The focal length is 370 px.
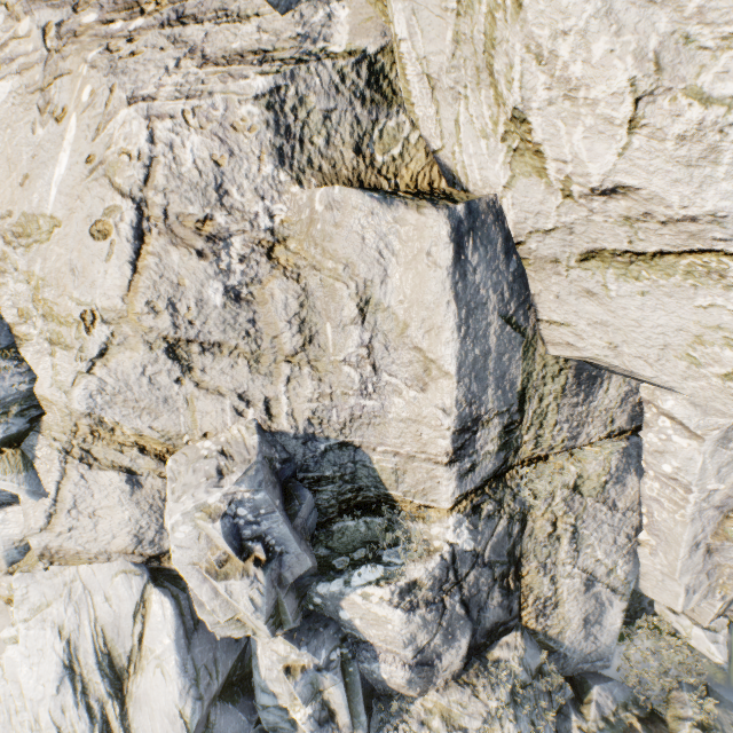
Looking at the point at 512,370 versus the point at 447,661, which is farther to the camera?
the point at 447,661

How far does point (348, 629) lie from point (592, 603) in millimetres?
6153

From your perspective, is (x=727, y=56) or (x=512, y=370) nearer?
(x=727, y=56)

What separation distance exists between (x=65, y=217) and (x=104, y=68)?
2.34 meters

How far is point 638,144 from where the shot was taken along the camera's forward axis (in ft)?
12.7

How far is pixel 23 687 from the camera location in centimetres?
732

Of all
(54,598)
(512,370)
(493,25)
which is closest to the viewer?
(493,25)

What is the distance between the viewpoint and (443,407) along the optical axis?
6.15 metres

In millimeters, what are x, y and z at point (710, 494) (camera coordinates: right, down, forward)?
(6812, 2528, 7254)

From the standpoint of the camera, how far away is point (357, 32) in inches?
208

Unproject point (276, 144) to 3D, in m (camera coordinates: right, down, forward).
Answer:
(-1.36, -3.36, 5.55)

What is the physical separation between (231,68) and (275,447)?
6.01 m

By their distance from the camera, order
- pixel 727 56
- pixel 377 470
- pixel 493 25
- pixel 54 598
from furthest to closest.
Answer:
pixel 54 598 → pixel 377 470 → pixel 493 25 → pixel 727 56

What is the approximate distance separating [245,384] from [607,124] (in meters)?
6.12

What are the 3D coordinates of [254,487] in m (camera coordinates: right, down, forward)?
(-1.78, 1.92, 5.83)

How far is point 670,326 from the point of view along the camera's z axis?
517 cm

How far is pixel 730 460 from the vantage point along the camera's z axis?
692cm

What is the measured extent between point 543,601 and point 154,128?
40.9 feet

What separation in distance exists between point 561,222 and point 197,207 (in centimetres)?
541

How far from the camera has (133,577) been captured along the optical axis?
7516 mm

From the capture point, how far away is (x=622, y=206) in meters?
4.45

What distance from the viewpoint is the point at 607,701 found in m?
9.28

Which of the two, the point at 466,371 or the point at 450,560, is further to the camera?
the point at 450,560
